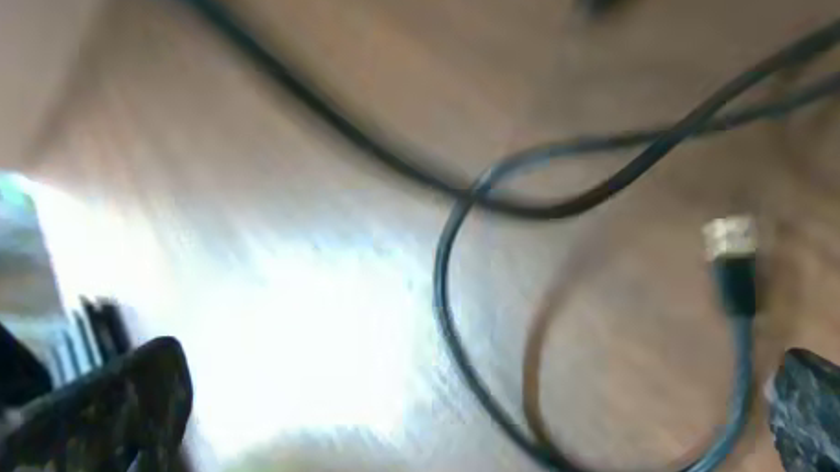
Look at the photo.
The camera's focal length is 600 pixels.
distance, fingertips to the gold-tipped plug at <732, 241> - 5.8 inches
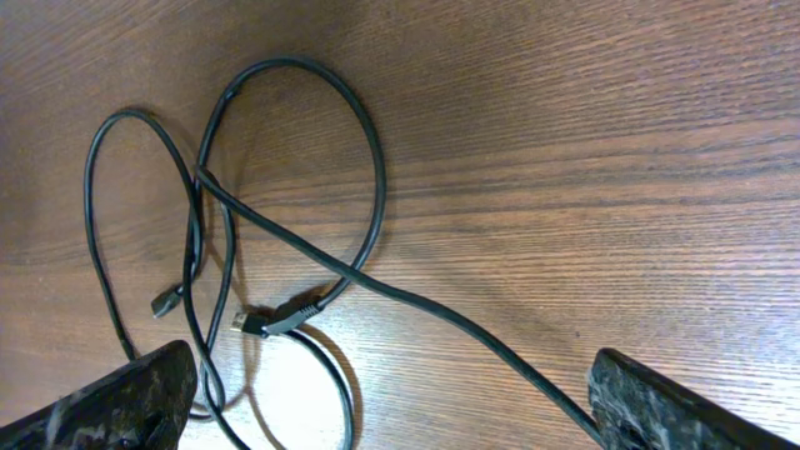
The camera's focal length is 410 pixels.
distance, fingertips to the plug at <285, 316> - 7.2 inches
